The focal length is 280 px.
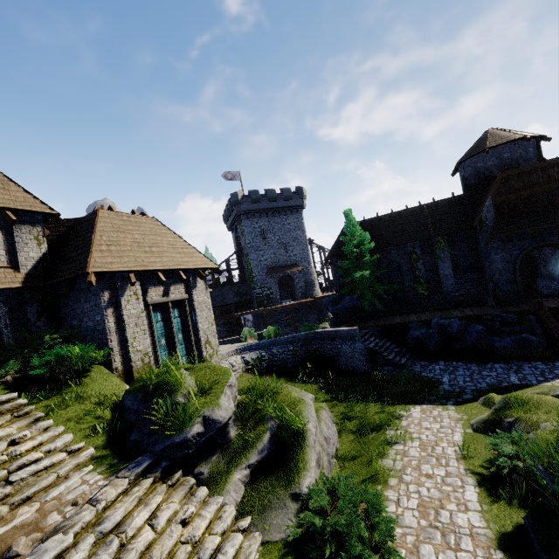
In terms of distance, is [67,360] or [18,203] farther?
[18,203]

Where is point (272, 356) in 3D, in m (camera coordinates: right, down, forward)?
(-0.44, 5.24, 18.95)

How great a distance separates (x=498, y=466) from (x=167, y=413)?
8.51 metres

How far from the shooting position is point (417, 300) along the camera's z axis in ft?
80.2

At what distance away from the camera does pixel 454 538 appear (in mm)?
5676

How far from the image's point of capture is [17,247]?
10.8 meters

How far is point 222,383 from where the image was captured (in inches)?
330

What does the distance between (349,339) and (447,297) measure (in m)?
11.0

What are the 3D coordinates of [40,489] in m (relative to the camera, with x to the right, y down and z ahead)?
(-4.96, 4.37, 5.81)

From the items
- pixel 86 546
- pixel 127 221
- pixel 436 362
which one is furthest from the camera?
pixel 436 362

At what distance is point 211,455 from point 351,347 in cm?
1248

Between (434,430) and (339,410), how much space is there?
420cm

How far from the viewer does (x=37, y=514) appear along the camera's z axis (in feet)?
17.4

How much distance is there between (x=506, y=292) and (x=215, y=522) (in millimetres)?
22175

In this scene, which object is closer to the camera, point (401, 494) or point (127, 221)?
point (401, 494)

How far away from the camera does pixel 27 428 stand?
7059 mm

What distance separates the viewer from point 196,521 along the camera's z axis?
5.81 meters

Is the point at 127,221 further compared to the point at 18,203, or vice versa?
the point at 127,221

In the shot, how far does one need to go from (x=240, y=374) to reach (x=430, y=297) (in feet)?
56.7

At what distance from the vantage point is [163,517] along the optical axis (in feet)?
18.3

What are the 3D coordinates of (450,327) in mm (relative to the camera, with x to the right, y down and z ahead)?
(10682, 2978, 17484)

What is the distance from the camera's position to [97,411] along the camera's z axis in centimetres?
843

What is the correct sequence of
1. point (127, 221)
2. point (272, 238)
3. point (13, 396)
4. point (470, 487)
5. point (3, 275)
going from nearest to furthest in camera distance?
point (470, 487)
point (13, 396)
point (3, 275)
point (127, 221)
point (272, 238)
